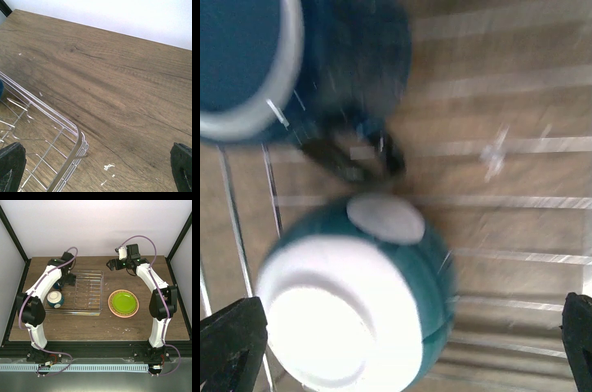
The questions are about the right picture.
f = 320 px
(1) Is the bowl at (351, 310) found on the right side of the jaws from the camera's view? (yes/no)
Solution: no
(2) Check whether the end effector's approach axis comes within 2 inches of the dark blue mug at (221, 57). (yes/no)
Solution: no
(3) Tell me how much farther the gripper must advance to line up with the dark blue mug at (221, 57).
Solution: 0.040 metres
